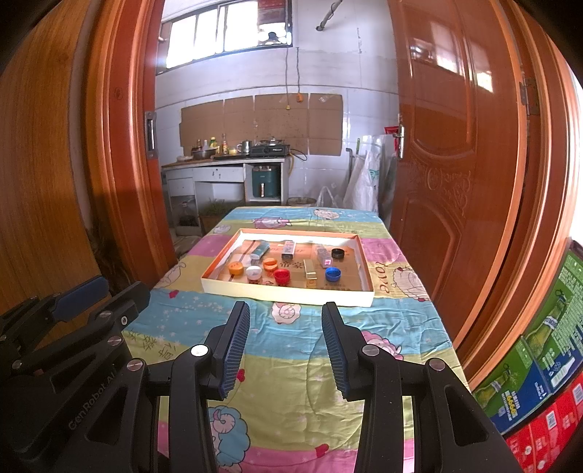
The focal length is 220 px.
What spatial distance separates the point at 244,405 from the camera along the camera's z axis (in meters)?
0.209

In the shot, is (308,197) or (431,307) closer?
(431,307)

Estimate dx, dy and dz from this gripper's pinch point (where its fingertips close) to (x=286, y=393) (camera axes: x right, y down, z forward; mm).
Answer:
(-2, 132, 95)

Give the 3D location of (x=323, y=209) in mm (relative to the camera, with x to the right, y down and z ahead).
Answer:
(134, -148, 814)

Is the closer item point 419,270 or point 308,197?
point 419,270

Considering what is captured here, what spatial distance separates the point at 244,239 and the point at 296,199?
171.8cm

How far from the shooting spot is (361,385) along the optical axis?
67mm

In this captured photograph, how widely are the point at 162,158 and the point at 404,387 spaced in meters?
2.986

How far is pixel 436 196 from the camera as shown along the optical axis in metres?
0.699

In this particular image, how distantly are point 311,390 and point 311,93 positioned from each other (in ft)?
7.770

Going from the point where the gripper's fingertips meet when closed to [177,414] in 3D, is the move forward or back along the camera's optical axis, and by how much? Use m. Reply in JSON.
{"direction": "back", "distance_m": 0.082}

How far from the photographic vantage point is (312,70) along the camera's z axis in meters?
1.717

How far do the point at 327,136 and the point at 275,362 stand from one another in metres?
2.212

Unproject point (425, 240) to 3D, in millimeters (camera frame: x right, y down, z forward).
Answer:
(568, -37, 803)

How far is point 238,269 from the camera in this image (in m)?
0.438

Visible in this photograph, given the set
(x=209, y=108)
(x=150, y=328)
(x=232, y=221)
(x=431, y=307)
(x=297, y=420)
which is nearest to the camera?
(x=297, y=420)

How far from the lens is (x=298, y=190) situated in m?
2.275

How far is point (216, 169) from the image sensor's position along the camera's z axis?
5.891 feet

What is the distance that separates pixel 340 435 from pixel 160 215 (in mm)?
490

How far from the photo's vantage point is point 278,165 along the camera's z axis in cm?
184.2

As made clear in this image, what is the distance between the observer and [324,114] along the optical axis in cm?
192.8

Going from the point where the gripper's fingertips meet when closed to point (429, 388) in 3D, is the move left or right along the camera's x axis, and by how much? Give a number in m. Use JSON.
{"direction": "right", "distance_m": 0.049}

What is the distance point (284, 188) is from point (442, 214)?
1431mm

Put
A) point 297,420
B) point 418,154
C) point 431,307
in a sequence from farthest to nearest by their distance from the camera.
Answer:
point 418,154
point 431,307
point 297,420

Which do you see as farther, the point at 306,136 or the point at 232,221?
the point at 306,136

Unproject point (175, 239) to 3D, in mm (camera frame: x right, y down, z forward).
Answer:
(-1164, -104, 2141)

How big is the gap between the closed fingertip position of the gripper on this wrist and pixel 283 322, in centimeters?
21.5
